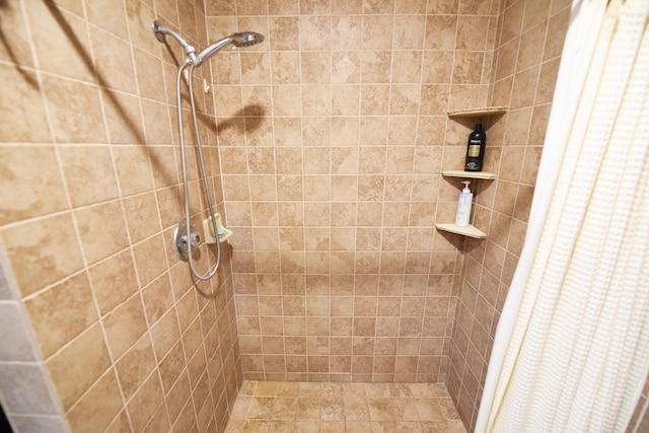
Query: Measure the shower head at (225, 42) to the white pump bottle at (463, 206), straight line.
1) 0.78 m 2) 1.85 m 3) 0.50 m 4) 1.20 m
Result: 4)
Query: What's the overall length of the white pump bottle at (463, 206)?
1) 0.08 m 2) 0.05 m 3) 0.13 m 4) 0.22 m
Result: 4)
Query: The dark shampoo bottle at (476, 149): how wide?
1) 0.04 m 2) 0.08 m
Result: 2)
